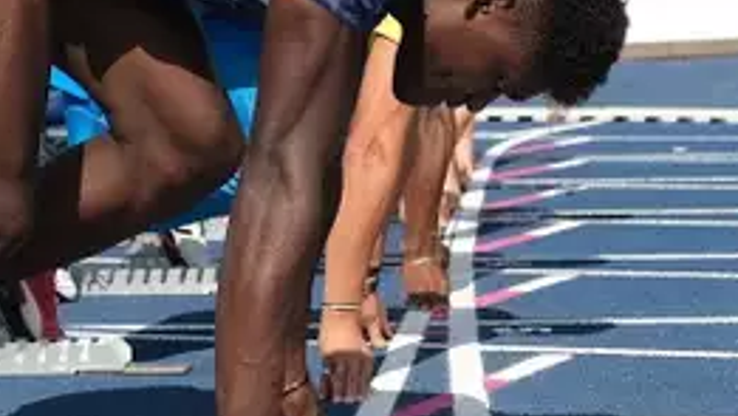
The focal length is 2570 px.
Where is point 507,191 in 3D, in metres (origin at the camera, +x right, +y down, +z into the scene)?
(0.56, -0.07, 10.47)

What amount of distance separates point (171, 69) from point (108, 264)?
3405mm

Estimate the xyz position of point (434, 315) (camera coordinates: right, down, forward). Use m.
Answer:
(0.18, 0.29, 6.96)

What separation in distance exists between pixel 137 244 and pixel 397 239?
1164mm

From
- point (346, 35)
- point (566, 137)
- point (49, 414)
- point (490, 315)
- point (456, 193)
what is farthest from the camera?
point (566, 137)

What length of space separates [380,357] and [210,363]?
412 mm

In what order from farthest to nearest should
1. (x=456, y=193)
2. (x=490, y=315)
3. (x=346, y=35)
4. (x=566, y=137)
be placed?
(x=566, y=137) → (x=456, y=193) → (x=490, y=315) → (x=346, y=35)

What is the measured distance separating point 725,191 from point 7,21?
21.2 feet

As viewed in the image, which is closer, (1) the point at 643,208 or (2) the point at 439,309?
(2) the point at 439,309

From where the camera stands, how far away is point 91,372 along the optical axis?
19.7ft

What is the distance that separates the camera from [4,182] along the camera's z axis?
4.15 meters

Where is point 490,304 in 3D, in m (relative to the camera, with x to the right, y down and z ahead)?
(0.34, 0.27, 7.19)

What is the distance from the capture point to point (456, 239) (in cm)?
878

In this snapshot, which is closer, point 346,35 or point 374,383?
point 346,35

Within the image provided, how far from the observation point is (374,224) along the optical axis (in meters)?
5.87

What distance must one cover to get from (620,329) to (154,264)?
1.76m

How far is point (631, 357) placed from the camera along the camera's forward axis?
616 centimetres

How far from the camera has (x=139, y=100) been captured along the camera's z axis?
14.4 ft

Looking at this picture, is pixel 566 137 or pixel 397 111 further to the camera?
pixel 566 137

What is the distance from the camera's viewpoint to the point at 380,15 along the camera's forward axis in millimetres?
3888

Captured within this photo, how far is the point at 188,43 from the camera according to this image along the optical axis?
14.6 feet

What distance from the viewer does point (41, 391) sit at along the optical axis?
5797 mm

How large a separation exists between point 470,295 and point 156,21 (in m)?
3.10
